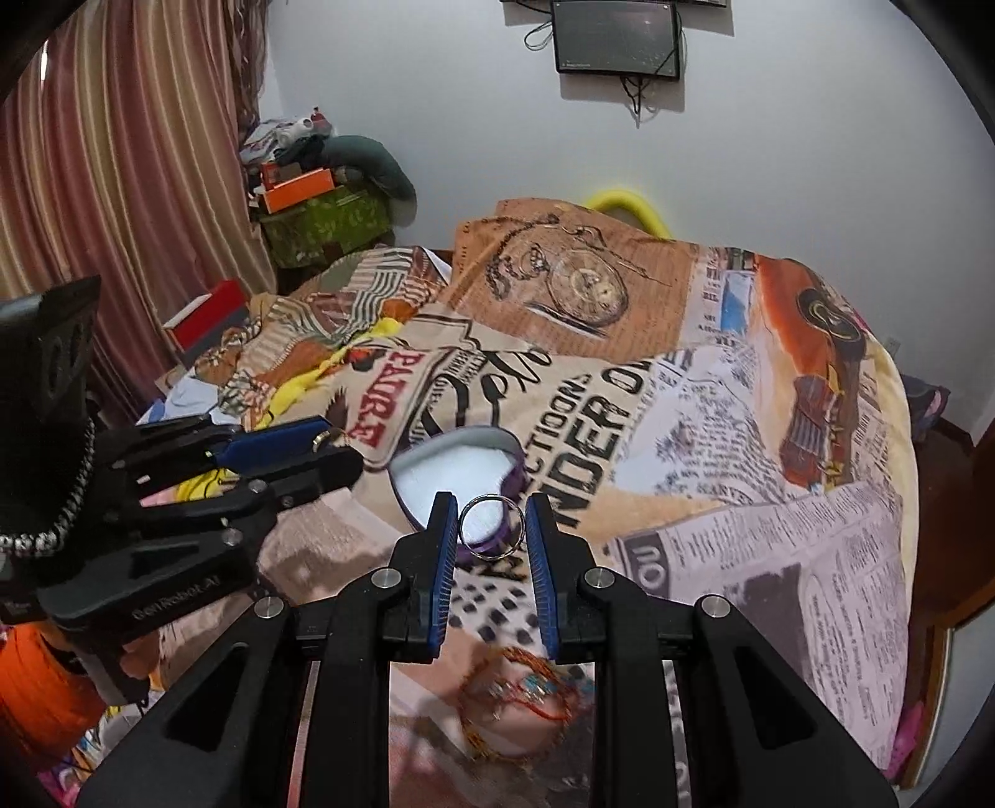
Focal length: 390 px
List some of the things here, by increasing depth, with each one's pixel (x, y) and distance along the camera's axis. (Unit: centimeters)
beaded bracelet: [543, 691]; 15.6 cm
purple heart-shaped box: [515, 482]; 27.6 cm
patterned blanket: [724, 421]; 30.0 cm
patterned blanket: [283, 339]; 79.4 cm
red box: [228, 296]; 98.6 cm
yellow curved tube: [605, 201]; 115.4 cm
orange box: [284, 195]; 116.2 cm
green storage box: [321, 229]; 131.8 cm

